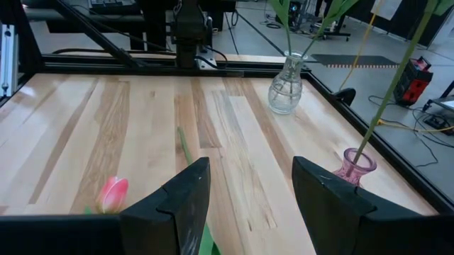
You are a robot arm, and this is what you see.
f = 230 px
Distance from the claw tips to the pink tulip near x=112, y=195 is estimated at 24.4 centimetres.
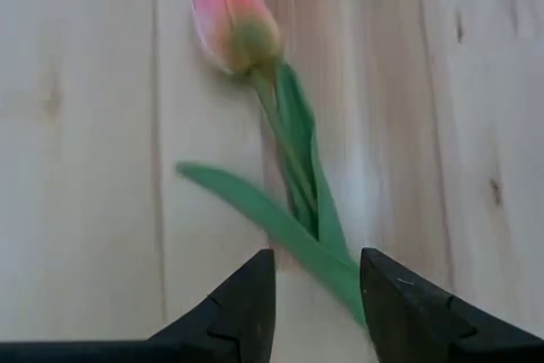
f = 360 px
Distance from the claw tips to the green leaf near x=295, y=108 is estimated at 8.1 centimetres.
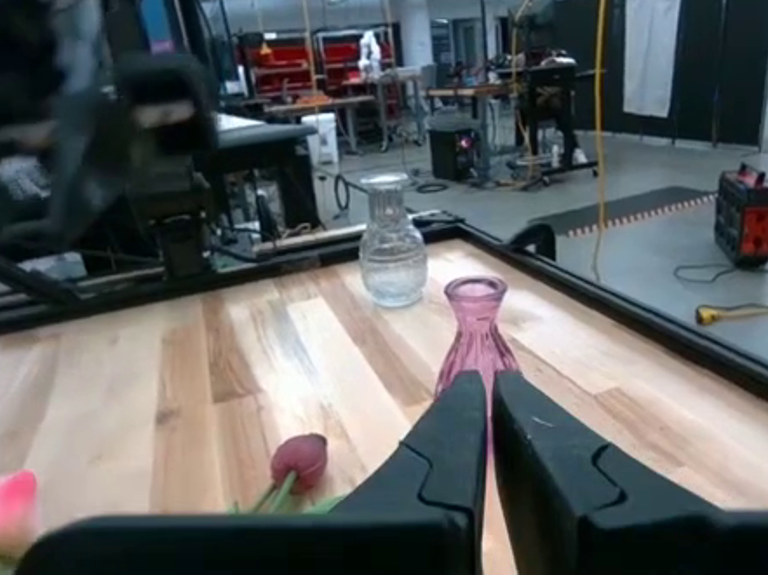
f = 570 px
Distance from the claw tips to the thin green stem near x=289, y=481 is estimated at 27.0 centimetres.
